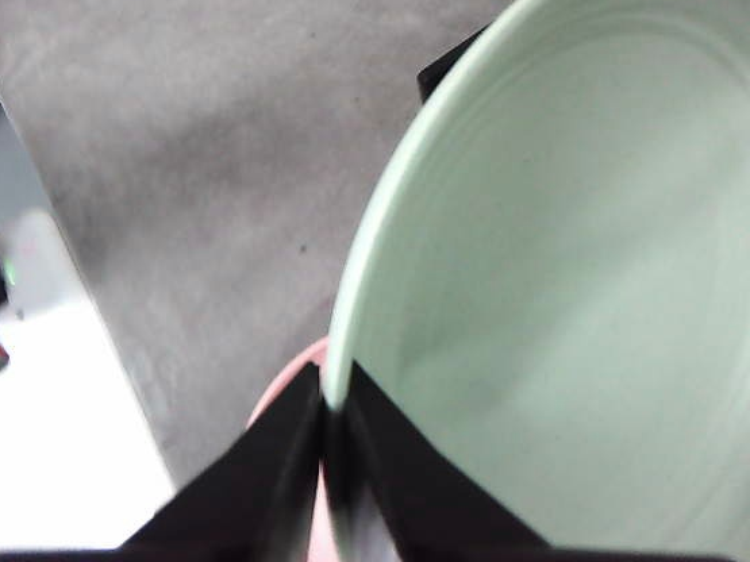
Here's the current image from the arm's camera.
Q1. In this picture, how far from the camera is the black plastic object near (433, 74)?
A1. approximately 354 millimeters

